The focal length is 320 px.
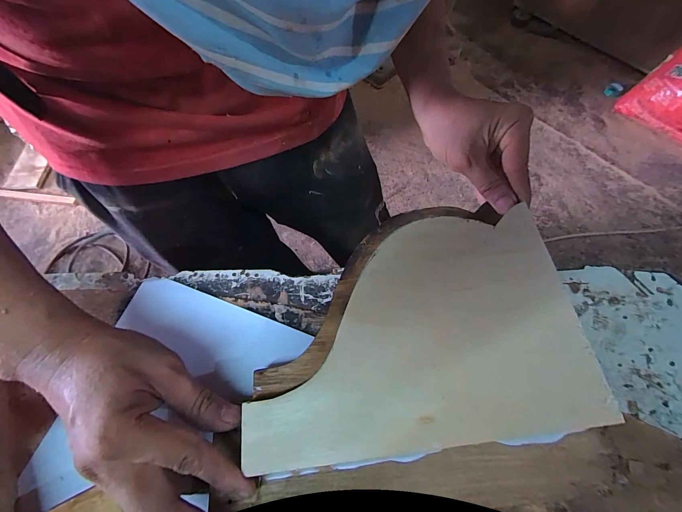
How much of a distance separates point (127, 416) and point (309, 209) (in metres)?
0.42

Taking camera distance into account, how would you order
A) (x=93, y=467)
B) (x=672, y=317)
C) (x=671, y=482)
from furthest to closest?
(x=672, y=317), (x=671, y=482), (x=93, y=467)

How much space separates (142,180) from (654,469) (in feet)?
1.78

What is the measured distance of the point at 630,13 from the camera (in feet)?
3.82

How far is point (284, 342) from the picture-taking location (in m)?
0.27

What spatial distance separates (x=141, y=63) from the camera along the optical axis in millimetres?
268

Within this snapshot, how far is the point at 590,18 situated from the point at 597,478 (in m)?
1.69

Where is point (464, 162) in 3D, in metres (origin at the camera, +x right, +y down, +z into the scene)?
(0.110, -0.083, 0.282)

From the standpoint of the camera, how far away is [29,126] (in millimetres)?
324

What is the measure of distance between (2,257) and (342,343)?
228 millimetres

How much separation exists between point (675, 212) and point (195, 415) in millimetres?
1581

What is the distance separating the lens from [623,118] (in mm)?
1334

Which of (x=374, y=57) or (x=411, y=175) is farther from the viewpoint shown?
(x=411, y=175)

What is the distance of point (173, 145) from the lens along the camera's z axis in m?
0.36

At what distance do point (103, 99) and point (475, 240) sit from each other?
0.36 metres

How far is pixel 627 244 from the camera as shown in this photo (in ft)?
3.52

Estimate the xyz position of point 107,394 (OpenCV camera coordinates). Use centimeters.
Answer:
(-13.6, 8.1, 18.4)

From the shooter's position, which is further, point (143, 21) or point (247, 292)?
point (247, 292)

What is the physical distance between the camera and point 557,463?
8.05 inches

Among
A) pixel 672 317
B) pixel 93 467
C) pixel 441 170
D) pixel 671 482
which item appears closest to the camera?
pixel 93 467

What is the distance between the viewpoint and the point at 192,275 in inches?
12.39

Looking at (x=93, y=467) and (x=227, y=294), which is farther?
(x=227, y=294)

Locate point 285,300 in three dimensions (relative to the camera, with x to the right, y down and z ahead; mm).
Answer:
(-52, 41, 297)
